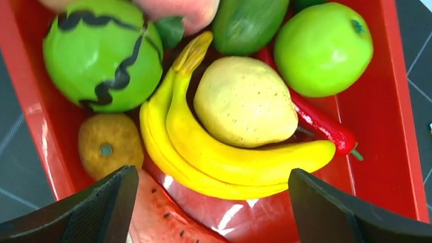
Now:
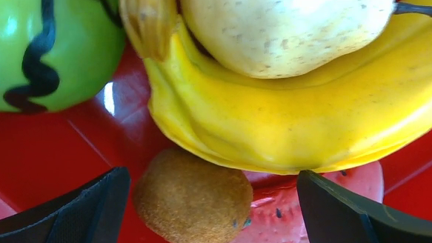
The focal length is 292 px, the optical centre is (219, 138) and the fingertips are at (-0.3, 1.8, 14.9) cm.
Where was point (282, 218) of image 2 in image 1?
[181, 238]
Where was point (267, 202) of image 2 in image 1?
[182, 222]
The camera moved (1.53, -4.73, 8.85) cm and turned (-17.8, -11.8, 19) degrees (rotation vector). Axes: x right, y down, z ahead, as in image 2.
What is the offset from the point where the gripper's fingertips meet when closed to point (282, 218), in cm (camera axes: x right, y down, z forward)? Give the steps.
In image 1: (181, 238)
Lens distortion: small
With the camera's turn undone = (181, 238) rotated by (17.8, 11.8, -19) degrees = (259, 142)
Disparity in y = 142 - 218 = -76 px
Pixels from centre = 142 - 138 = 4 px
Depth = (focal length × move down - pixels from centre × move ahead) / disparity = (292 × (-4.73) - 4 × 8.85) / (-76) = (-1381.16 - 35.4) / (-76) = -1416.56 / (-76) = 18.6 cm
Right of the camera = (x - centre x) × depth / focal length = (282 - 219) × 18.6 / 292 = 4.0 cm
Down from the camera = (y - centre y) × depth / focal length = (218 - 138) × 18.6 / 292 = 5.1 cm
From the fingertips = (right, down, depth) - fingertips = (4.0, 5.1, 18.6) - (-0.3, 1.8, 14.9) = (4.3, 3.3, 3.7) cm
Would the fingertips close on that exact spot? no
